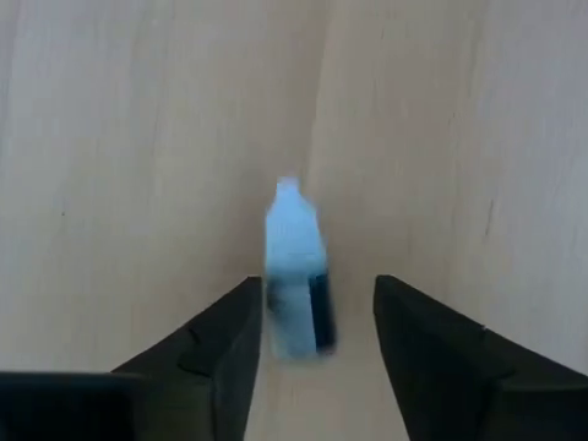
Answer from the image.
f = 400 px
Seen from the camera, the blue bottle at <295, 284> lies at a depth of 12 cm.
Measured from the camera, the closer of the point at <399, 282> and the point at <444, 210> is the point at <399, 282>.
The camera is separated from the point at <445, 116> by 13 cm.
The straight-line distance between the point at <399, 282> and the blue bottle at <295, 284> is 3 cm.
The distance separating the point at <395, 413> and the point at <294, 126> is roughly 10 cm.
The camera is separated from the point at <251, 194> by 13 cm.
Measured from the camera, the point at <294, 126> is 13 cm away.
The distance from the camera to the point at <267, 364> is 13 cm.
